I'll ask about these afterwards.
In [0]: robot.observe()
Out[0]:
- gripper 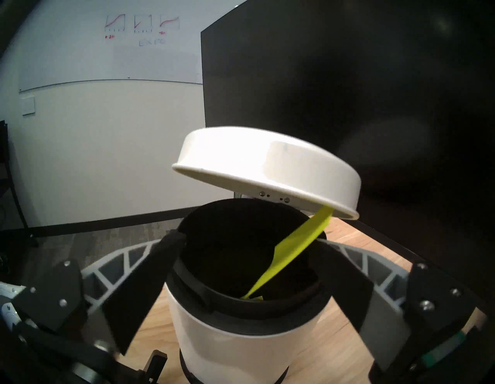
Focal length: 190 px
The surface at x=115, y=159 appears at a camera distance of 141.0 centimetres.
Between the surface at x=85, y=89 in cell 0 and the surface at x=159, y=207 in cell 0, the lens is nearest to the surface at x=85, y=89 in cell 0.
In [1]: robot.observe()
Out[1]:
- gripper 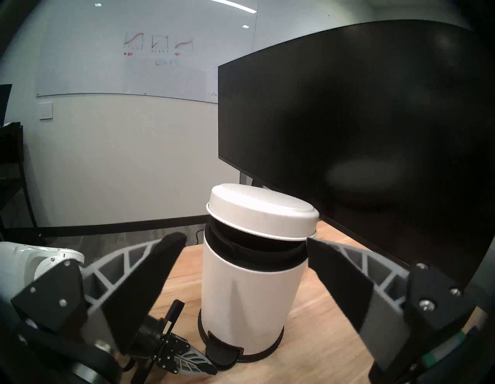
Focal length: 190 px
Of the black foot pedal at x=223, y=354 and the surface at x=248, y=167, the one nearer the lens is the black foot pedal at x=223, y=354.
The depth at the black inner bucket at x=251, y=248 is 22.7 centimetres.
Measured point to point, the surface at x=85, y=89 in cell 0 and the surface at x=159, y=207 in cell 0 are 115.1 centimetres apart.
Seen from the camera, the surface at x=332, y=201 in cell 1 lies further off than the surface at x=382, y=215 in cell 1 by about 8.0 centimetres.
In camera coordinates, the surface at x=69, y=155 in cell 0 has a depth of 122.5 centimetres.
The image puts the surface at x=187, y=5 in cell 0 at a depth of 113.6 centimetres.
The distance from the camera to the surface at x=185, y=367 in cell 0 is 23.4 centimetres.
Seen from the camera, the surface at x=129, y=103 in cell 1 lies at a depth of 135.9 centimetres.
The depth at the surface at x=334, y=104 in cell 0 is 23.8 centimetres.
